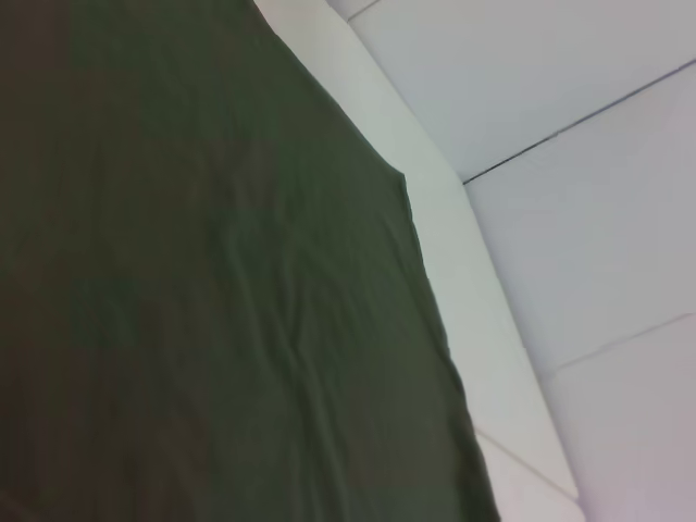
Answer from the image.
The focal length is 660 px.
**At what distance from the camera does the light tiled floor at [587, 218] appear in cm?**
99.5 centimetres

**Now determine: pixel [201, 138] or pixel [521, 172], which is farther from the camera?**
Pixel [521, 172]

**i need the depth for pixel [372, 47]
[cm]**
93.4 centimetres

**distance from the light tiled floor at [587, 218] to pixel [201, 138] in cm?**
75.8 centimetres

**Between pixel [372, 157] and pixel [181, 171], which is at greater depth?**
Pixel [372, 157]

**Depth estimate for pixel [147, 338], please. [cm]**
26.8 centimetres

**If I drew a straight line from pixel [147, 338] to pixel [204, 119], how long would it be in cm?**
17.6 centimetres

**What's the distance to pixel [204, 119] from the camera position in cm?**
39.9 centimetres

